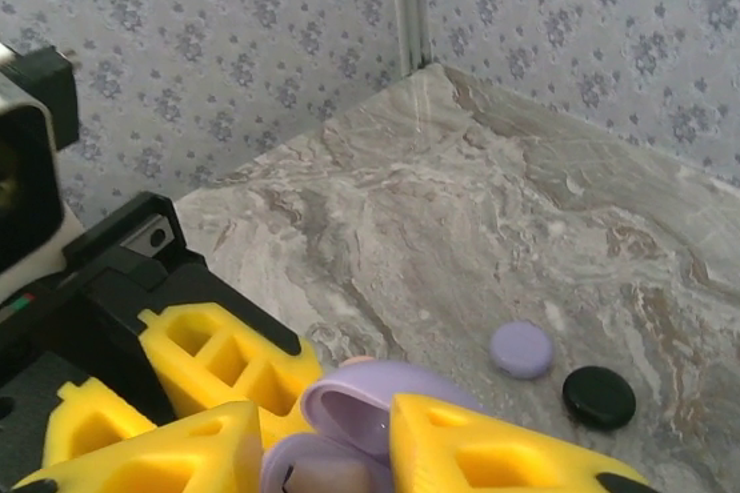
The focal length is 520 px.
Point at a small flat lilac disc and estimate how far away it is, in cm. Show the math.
Position in the image: (520, 349)
Edge pixels: (490, 350), (552, 350)
Size in the image = 552 − 490 = 62 px
True size ≈ 4.9 cm
Distance from the camera = focal length × true size / size in the image = 520 × 4.9 / 62 = 41.1 cm
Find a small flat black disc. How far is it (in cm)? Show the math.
Position in the image: (599, 396)
Edge pixels: (585, 425), (613, 370)
Size in the image = √((613 − 585)² + (425 − 370)²) = 62 px
True size ≈ 4.8 cm
Distance from the camera = focal length × true size / size in the image = 520 × 4.8 / 62 = 40.3 cm
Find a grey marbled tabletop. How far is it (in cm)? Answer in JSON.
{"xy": [466, 224], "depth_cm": 56.3}
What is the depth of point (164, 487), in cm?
7.3
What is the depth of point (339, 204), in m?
0.628
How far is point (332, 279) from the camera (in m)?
0.545
